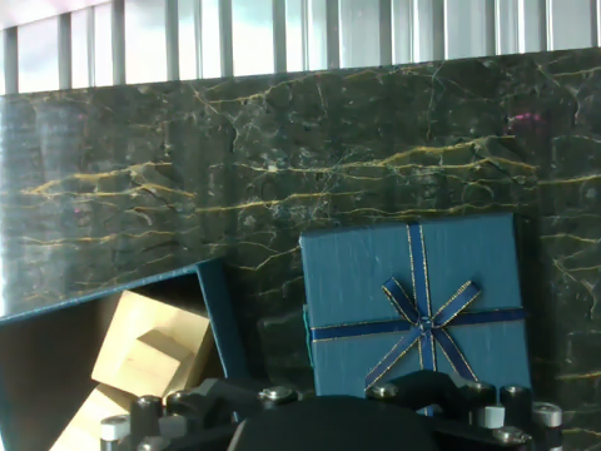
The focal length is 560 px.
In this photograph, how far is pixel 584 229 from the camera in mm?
409

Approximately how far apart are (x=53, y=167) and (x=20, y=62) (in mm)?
81

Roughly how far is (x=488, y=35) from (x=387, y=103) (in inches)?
3.60

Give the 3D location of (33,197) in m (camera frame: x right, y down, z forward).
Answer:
(-0.195, -0.021, 0.432)

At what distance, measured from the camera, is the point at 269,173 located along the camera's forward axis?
16.62 inches

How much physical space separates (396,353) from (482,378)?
6.2 centimetres

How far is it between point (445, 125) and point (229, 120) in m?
0.160

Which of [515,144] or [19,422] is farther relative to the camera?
[515,144]

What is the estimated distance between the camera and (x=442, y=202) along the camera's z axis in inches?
16.34

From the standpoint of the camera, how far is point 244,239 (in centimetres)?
42.4

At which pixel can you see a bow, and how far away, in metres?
(413, 312), 0.383 metres

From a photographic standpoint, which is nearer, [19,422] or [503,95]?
[19,422]

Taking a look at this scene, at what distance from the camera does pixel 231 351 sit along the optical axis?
0.382 meters

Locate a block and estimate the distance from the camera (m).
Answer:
(153, 341), 0.349 m

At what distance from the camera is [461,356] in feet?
1.256

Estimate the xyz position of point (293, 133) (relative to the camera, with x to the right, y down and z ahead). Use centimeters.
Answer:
(-0.5, -6.9, 42.1)

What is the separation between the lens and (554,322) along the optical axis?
411 mm

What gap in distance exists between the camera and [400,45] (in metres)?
0.418
